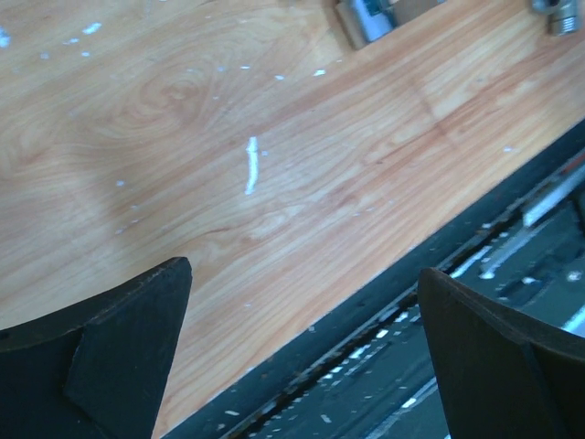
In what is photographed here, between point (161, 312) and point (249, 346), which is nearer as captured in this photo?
point (161, 312)

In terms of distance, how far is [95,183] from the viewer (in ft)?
0.692

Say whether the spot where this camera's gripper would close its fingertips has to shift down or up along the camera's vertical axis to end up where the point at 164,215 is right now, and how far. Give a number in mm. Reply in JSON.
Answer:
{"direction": "up", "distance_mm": 22}

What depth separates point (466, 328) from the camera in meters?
0.102

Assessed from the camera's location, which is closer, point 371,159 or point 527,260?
point 371,159

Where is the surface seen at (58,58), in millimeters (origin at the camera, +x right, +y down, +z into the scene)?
(-117, -80, 199)

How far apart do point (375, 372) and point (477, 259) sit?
11.9 cm

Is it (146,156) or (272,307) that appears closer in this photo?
(146,156)

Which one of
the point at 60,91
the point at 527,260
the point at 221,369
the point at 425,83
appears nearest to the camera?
the point at 60,91

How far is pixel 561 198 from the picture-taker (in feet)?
1.072

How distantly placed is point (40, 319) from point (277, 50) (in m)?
0.195

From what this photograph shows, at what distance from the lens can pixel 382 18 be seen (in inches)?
8.67

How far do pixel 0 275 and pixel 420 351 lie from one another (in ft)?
0.892

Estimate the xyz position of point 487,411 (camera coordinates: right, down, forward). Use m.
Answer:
(0.046, 0.045, 0.090)

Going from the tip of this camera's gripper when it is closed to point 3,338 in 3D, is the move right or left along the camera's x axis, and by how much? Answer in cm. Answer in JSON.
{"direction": "left", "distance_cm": 5.9}

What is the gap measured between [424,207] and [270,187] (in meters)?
0.116

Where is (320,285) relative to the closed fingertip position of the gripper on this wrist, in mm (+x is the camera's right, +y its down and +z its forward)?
(14, 24, 112)

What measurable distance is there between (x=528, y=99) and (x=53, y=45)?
32.0cm

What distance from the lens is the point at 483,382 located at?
0.092 meters

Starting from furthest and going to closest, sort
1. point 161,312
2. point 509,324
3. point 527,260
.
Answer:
point 527,260 → point 161,312 → point 509,324

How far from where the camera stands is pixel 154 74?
0.702ft

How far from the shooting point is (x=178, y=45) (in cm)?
21.6

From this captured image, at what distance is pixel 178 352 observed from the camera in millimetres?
236

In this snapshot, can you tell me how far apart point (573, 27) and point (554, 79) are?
0.122ft

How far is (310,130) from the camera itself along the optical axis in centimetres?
24.6

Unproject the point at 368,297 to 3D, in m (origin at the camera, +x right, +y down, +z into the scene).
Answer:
(0.055, 0.056, 0.282)

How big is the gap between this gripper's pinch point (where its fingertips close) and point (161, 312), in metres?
0.053
